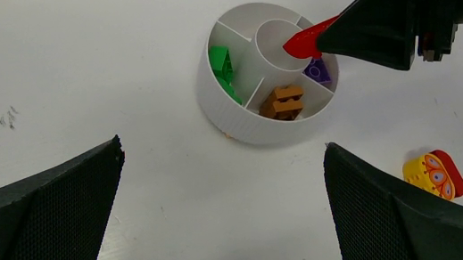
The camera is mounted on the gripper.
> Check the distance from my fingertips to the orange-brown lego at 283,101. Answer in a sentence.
That's about 22.2 cm.
